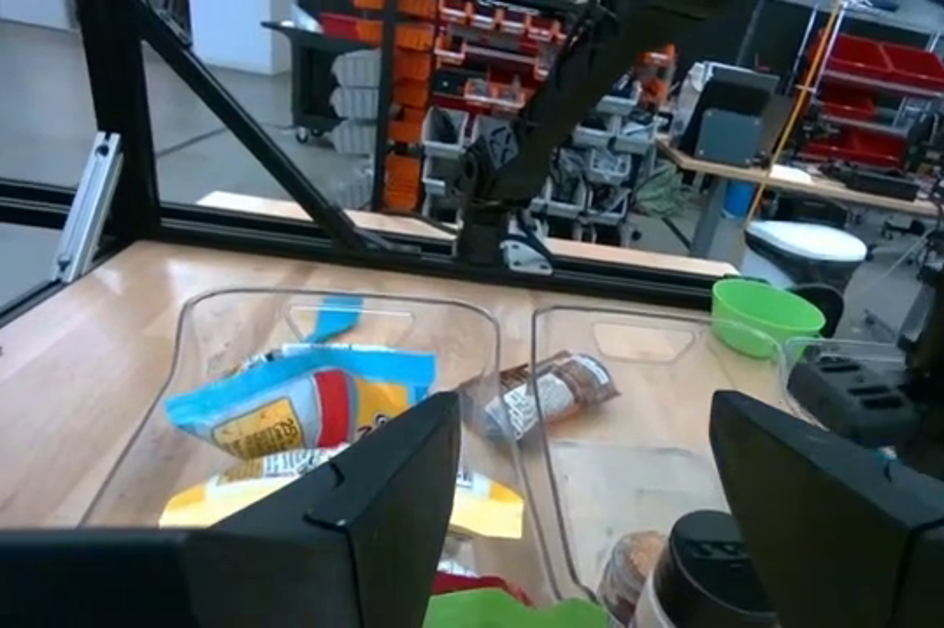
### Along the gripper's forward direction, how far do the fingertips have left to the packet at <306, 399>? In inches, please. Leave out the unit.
5.3

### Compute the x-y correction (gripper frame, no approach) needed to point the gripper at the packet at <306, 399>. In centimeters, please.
11.4 left; 7.3 down

